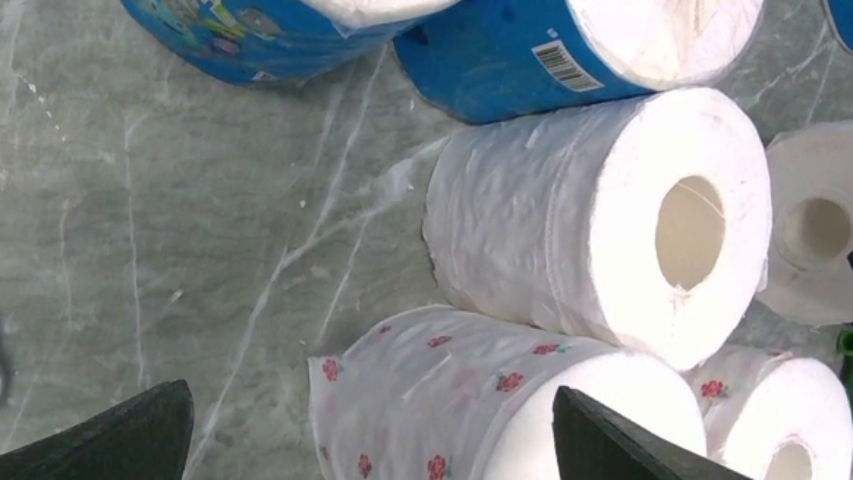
In a mirrored, selfie-style preview of this shot, which way from the plain white roll at (597, 220) is the white paper roll at (434, 397): right or left?

right

To get the plain white roll at (597, 220) out of the picture by the longest sideways route, do I slide it right or left?

left

Zoomed in at the bottom of this image and scrolling up, which of the plain white roll at (597, 220) or the white paper roll at (434, 397) comes into view first?

the white paper roll

